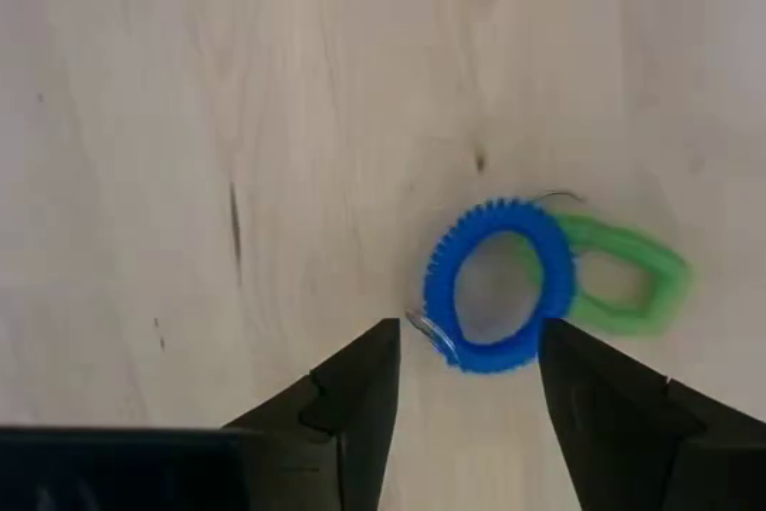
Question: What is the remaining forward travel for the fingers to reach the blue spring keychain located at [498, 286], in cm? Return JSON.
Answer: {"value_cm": 4.7}

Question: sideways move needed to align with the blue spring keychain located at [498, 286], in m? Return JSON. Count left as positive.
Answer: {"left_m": -0.018}

